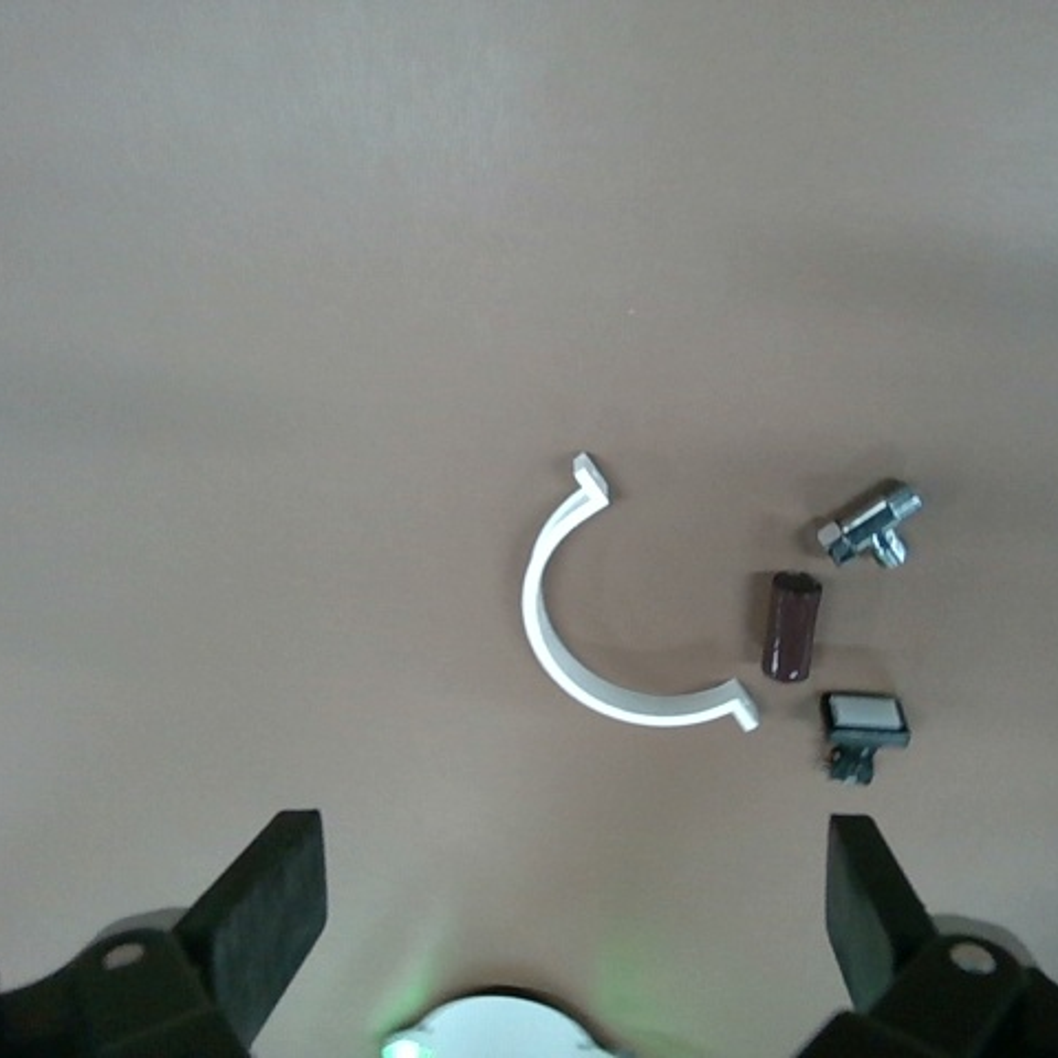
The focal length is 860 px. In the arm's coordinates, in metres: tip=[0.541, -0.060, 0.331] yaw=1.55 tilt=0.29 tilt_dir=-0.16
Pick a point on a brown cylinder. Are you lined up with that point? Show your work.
Brown cylinder: at (794, 594)
Going straight down, the gripper lands at: (633, 428)
Offset right in the image: about 0.091 m
Offset up in the image: about -0.092 m
Image right, in the arm's axes = (cos(yaw), sin(yaw)) = (cos(1.55), sin(1.55)) = (0.021, 1.000)
Image up, in the arm's axes = (-sin(yaw), cos(yaw)) = (-1.000, 0.021)
Move = offset right * image right + offset up * image up = 0.091 * (0.021, 1.000) + (-0.092) * (-1.000, 0.021) = (0.094, 0.089) m
Goal = tip + move = (0.541, -0.060) + (0.094, 0.089) = (0.635, 0.029) m
Distance to move = sqrt(0.094^2 + 0.089^2) = 0.129 m
Lined up (within 0.02 m)? 0.129 >= 0.02, so no
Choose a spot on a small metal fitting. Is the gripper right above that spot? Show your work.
Small metal fitting: at (865, 530)
Going straight down, the gripper lands at: (633, 428)
Offset right in the image: about 0.130 m
Offset up in the image: about -0.055 m
Image right, in the arm's axes = (cos(yaw), sin(yaw)) = (cos(1.55), sin(1.55)) = (0.021, 1.000)
Image up, in the arm's axes = (-sin(yaw), cos(yaw)) = (-1.000, 0.021)
Move = offset right * image right + offset up * image up = 0.130 * (0.021, 1.000) + (-0.055) * (-1.000, 0.021) = (0.058, 0.129) m
Goal = tip + move = (0.541, -0.060) + (0.058, 0.129) = (0.599, 0.069) m
Distance to move = sqrt(0.058^2 + 0.129^2) = 0.141 m
Lined up (within 0.02 m)? 0.141 >= 0.02, so no
